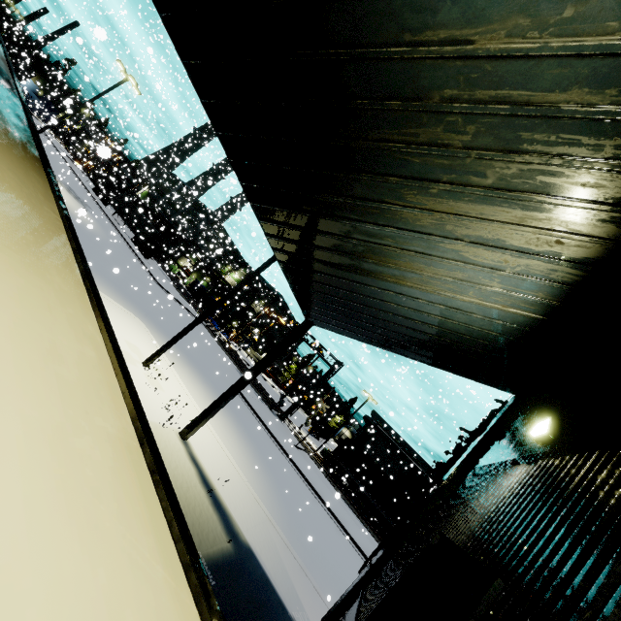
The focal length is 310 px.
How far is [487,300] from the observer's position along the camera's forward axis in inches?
215

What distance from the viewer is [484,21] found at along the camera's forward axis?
253 cm

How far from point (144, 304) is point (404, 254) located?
19539 mm

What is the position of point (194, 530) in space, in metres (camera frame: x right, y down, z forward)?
(-2.43, 4.60, 6.50)

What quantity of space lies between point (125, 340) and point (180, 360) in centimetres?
614

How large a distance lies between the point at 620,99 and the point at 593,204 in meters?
1.10

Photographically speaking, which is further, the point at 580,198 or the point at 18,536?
the point at 580,198

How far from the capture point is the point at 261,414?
81.9 ft

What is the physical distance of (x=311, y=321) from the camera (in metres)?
10.3

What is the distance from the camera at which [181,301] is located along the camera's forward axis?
1522 inches

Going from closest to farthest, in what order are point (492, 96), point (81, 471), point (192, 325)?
point (81, 471)
point (492, 96)
point (192, 325)

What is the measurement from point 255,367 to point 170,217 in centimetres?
7022

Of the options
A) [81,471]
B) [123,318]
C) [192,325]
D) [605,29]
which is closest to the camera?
[81,471]

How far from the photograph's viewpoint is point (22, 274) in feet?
3.64

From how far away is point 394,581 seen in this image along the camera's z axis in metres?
5.05

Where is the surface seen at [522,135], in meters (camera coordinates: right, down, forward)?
(2.11, -1.75, 3.10)

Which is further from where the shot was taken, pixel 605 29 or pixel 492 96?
pixel 492 96

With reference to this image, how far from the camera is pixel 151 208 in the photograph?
72750 millimetres

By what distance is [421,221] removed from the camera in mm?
4609

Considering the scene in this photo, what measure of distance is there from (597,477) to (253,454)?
1539 centimetres

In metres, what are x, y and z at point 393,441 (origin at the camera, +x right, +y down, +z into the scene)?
(13.27, 20.87, 49.66)

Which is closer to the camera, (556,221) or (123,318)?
(556,221)

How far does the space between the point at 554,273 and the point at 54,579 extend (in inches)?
217
